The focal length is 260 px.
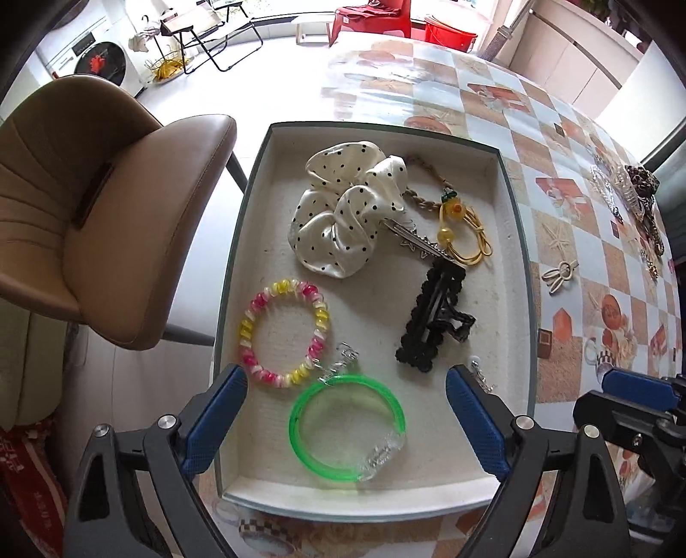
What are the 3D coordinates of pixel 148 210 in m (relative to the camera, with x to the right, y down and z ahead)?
(-0.338, -0.142, 0.343)

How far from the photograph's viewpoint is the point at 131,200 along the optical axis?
34.8 centimetres

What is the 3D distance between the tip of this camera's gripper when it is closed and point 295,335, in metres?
0.058

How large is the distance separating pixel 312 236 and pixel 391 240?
5.9 cm

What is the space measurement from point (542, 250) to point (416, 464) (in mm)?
221

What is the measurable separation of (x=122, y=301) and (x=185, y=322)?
48.0 cm

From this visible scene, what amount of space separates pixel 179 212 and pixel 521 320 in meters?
0.463

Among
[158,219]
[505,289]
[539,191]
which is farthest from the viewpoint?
[158,219]

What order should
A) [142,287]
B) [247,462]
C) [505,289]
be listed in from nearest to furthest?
1. [247,462]
2. [505,289]
3. [142,287]

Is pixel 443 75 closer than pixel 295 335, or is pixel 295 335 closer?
pixel 295 335

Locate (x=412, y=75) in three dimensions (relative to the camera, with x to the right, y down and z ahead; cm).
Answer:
(9.0, -29.4, 26.0)

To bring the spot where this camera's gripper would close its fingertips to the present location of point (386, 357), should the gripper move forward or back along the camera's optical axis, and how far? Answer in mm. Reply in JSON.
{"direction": "forward", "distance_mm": 44}

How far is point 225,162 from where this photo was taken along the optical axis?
418mm

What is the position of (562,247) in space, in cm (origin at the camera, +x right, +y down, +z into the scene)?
(22.5, -4.8, 20.4)

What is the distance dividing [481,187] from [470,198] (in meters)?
0.021

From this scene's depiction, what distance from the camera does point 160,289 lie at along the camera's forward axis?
1.082 feet

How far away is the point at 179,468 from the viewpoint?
50 millimetres

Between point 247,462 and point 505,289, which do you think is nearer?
point 247,462

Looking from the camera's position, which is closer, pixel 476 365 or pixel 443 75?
pixel 476 365

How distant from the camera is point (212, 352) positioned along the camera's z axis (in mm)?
728

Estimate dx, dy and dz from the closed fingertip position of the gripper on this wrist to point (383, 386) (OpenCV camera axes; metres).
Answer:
(0.025, 0.025, 0.032)

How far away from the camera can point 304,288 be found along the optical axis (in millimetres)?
178

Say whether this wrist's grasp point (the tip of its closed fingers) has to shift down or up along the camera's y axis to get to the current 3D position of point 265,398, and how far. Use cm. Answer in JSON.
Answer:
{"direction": "down", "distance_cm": 3.7}

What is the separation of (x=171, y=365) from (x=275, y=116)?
1.092 m

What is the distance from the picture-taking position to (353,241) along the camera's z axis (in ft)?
0.540

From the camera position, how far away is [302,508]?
0.417ft

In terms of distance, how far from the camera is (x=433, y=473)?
156 mm
